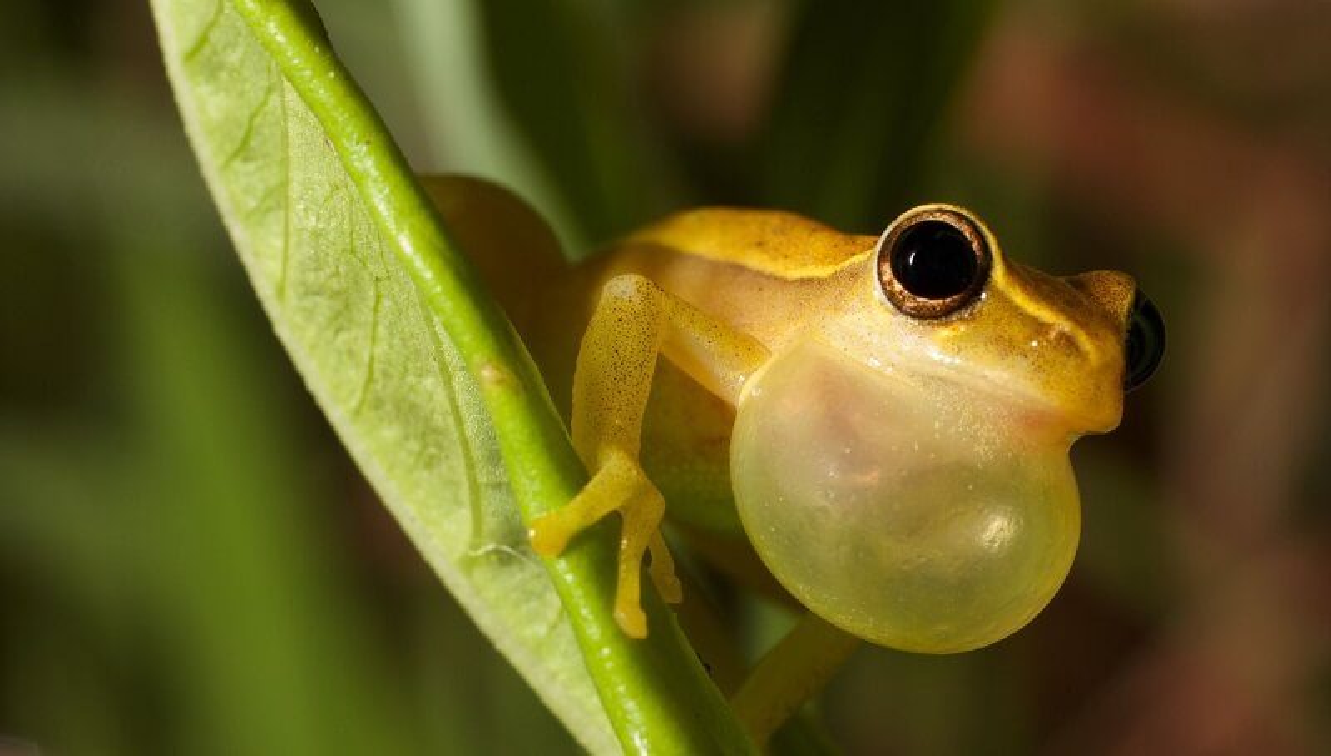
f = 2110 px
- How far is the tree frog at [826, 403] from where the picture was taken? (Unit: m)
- About 0.063 m.
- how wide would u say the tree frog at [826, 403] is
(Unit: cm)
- Looks like 1.1 cm.
